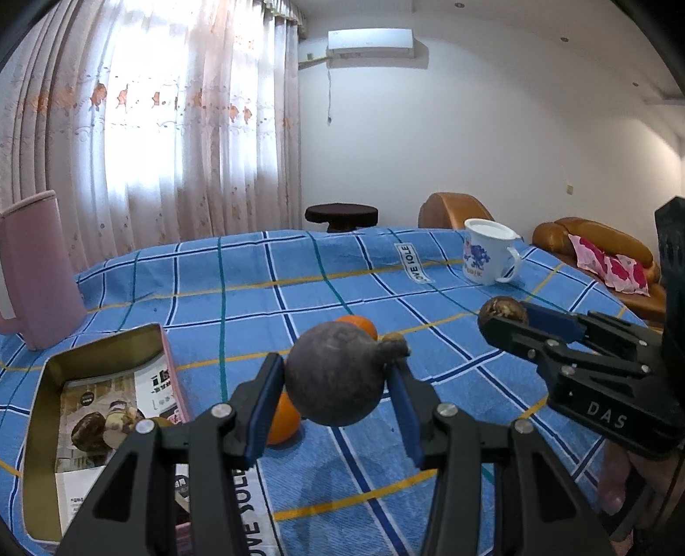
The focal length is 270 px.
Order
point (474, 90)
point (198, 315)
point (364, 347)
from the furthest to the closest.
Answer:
point (474, 90) → point (198, 315) → point (364, 347)

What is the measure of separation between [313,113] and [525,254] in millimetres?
2476

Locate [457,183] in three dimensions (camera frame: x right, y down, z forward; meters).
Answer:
(1.085, -0.898, 2.263)

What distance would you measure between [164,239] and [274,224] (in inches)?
44.06

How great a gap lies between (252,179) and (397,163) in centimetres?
133.6

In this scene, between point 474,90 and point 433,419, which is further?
point 474,90

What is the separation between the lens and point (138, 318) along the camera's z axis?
0.29 meters

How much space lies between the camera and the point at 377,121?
2.20m

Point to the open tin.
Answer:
(97,355)

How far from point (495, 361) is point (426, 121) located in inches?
98.47

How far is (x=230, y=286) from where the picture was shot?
1.231ft

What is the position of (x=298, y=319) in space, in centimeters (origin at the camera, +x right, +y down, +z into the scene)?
(-5.2, 4.9, 31.1)

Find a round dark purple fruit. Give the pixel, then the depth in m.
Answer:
[335,379], 0.098 m

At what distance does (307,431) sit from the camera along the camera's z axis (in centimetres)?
17.1

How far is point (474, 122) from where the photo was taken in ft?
6.54

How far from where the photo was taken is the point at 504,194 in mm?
2178

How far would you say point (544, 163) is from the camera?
6.381ft

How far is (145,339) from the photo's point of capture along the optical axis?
8.10 inches

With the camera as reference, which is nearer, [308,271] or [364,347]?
[364,347]

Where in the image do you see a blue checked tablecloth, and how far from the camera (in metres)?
[237,298], 0.351 metres

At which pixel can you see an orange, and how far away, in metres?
[282,418], 0.157 metres
